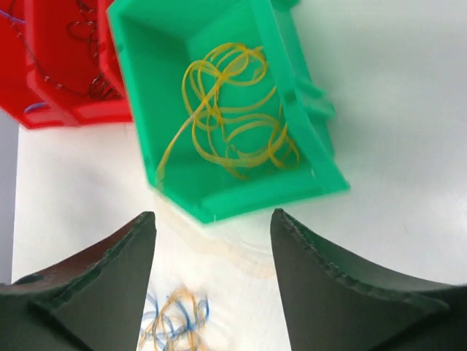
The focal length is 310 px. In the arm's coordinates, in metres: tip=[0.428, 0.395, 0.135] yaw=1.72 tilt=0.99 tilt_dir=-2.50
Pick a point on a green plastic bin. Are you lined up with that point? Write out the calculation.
Green plastic bin: pixel (166, 32)
Going straight down, the gripper lands at: (277, 194)
Error right in the image ≈ -0.104 m
Error up in the image ≈ 0.131 m
Image right, in the arm's axes = (cos(yaw), sin(yaw)) = (cos(1.72), sin(1.72)) = (-0.149, 0.989)
Image up, in the arm's axes = (-sin(yaw), cos(yaw)) = (-0.989, -0.149)
Move = error right · image right + error up · image up = -0.104 · (-0.149, 0.989) + 0.131 · (-0.989, -0.149) = (-0.114, -0.122) m
New position = tip + move = (0.428, 0.395) + (-0.114, -0.122) = (0.314, 0.273) m
Length of the move = √((-0.114)² + (-0.122)²) = 0.167 m
Lined up (within 0.02 m)? 0.167 ≥ 0.02, so no
